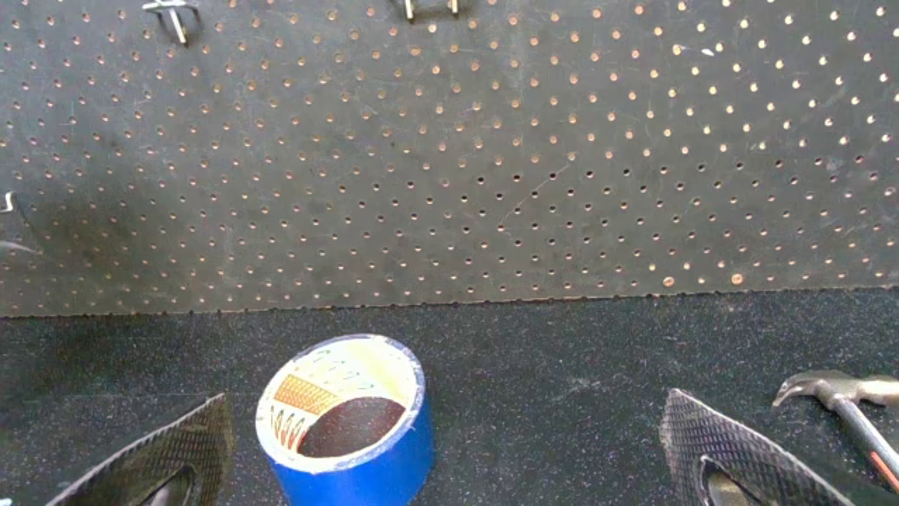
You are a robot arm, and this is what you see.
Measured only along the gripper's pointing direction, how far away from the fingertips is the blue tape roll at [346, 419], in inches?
That'd be 5.1 inches.

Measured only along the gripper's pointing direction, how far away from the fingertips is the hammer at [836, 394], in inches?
That'd be 4.8 inches.

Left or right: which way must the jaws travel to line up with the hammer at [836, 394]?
It's right for the hammer at [836, 394].

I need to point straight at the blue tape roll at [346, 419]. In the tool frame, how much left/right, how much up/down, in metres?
Shift 0.066 metres to the left and 0.152 metres down.

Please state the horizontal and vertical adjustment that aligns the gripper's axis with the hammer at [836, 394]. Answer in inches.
The alignment correction needed for the hammer at [836, 394] in the end effector's frame is 8.6 inches to the right and 4.6 inches down.

